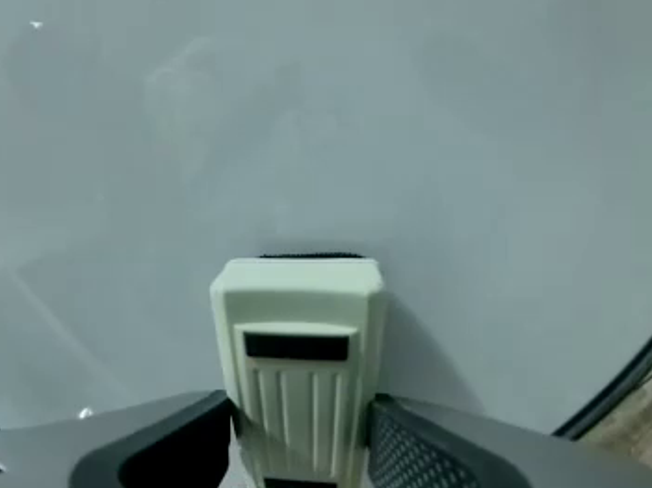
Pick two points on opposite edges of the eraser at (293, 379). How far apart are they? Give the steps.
Physical size ≈ 5.6 cm
Edges: (223, 379), (378, 379)
Size in pixels = 378 - 223 = 155 px
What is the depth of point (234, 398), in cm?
9.7
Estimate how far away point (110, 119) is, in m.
0.110
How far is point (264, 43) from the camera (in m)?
0.089
